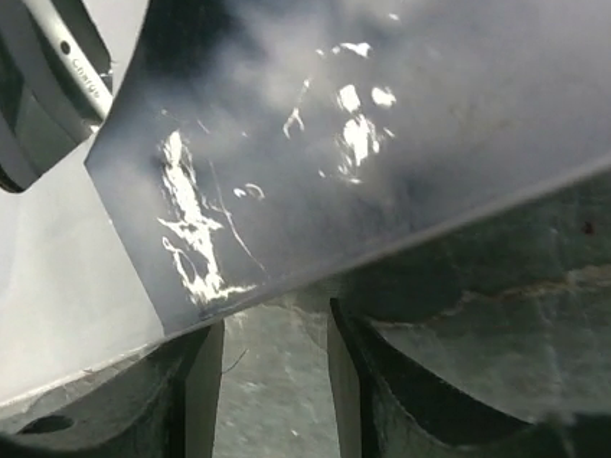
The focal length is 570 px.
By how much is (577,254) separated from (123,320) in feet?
0.31

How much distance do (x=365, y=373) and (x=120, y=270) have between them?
49mm

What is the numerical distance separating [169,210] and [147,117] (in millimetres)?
17

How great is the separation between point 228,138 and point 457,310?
0.239 ft

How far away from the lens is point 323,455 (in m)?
0.17

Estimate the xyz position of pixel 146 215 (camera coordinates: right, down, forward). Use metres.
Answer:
(-0.030, -0.003, 0.104)

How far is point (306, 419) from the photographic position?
16.7cm

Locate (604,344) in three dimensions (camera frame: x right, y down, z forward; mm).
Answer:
(64, 25, 122)

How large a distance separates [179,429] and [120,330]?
0.092ft

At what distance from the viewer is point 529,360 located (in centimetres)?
13.1

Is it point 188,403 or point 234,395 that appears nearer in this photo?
point 188,403

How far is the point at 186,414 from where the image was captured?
0.310 feet

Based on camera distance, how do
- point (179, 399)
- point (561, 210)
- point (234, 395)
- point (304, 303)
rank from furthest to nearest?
point (234, 395), point (304, 303), point (561, 210), point (179, 399)

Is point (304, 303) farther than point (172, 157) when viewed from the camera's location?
Yes

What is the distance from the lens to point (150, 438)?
7.1 cm

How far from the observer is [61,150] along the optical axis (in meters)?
0.11

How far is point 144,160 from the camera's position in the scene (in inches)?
4.03

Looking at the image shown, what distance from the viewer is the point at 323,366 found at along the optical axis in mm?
159

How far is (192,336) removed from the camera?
0.374ft

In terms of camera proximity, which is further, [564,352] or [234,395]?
[234,395]

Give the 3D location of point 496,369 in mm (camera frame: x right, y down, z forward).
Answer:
(45, 33, 135)

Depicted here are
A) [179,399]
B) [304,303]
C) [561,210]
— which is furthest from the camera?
[304,303]
